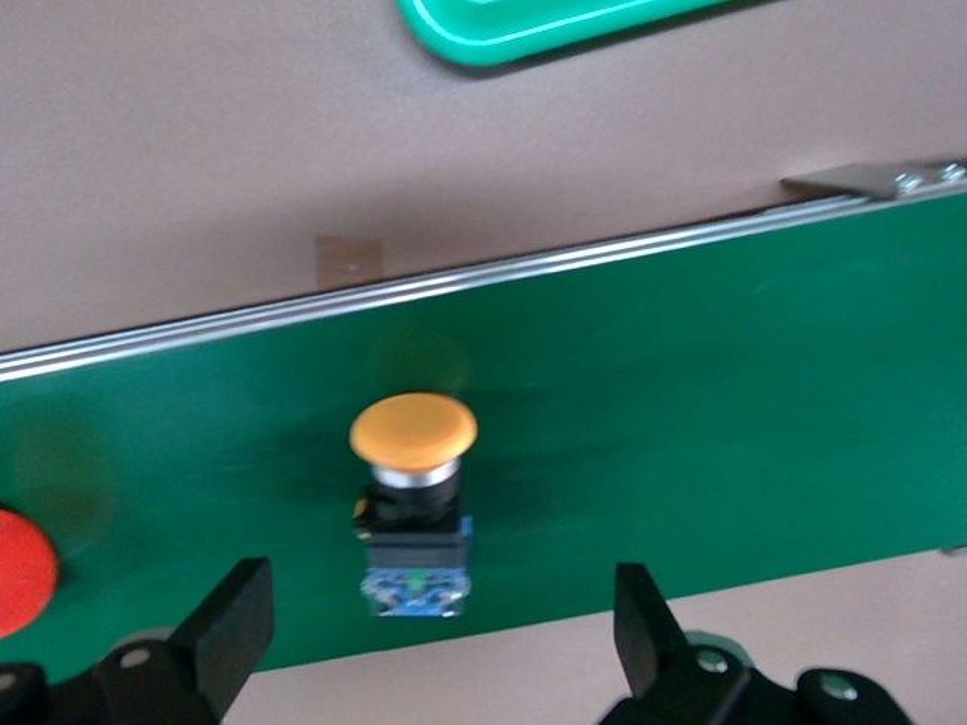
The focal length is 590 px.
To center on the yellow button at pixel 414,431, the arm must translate left.
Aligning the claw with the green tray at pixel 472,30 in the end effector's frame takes 0.6 cm to the right and 17.1 cm up.
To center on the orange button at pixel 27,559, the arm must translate left.
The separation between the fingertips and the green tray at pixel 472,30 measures 18.1 cm.
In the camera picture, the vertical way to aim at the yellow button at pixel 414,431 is up.
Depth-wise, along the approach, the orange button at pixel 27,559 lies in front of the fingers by 4.8 cm.
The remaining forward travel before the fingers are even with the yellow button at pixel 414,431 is 3.0 cm.
